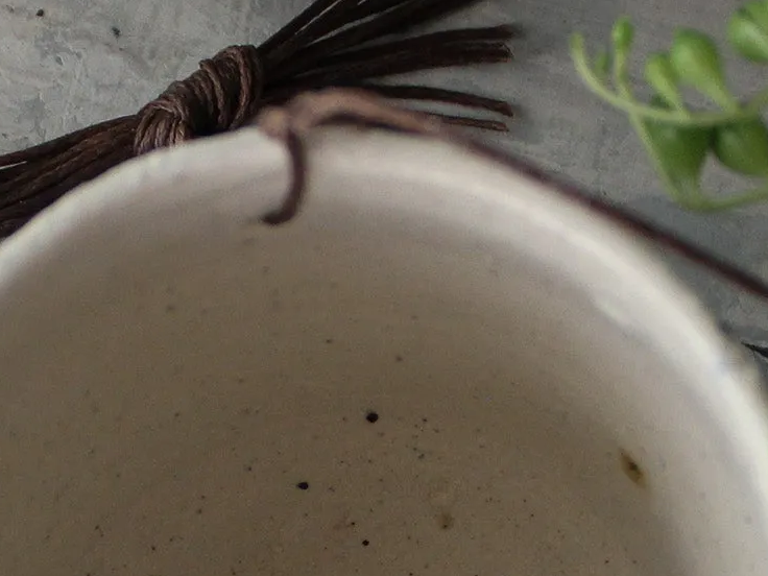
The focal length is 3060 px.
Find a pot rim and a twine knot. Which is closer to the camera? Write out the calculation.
Pot rim: at (248, 196), depth: about 34.6 cm
Twine knot: at (201, 100), depth: about 39.7 cm
Depths: 34.6 < 39.7
Closer to the camera: pot rim
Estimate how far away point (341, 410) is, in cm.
40.7
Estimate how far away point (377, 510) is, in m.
0.417
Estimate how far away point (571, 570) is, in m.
0.413
